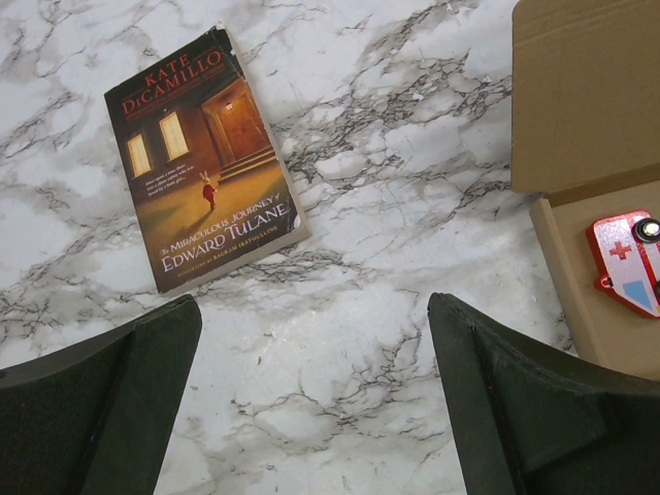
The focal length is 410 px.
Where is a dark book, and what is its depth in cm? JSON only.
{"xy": [217, 203], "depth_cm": 31.4}
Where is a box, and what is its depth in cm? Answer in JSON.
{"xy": [585, 54], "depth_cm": 20.7}
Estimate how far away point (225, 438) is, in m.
0.29
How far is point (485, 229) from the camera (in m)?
0.29
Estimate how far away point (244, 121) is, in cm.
32.2
